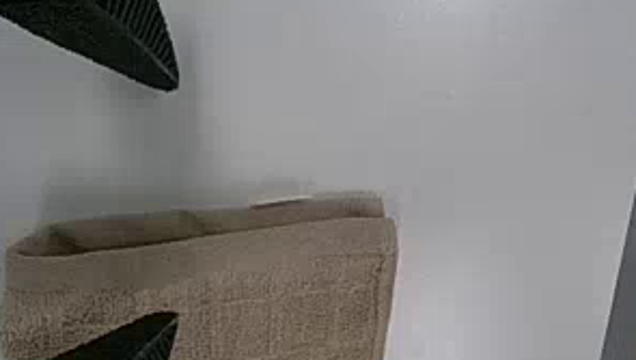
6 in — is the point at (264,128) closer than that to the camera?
No
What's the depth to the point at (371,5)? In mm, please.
217 mm
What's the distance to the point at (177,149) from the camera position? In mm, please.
206 mm
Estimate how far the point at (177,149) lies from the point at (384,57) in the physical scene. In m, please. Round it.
0.10 m
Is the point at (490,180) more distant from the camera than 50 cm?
No
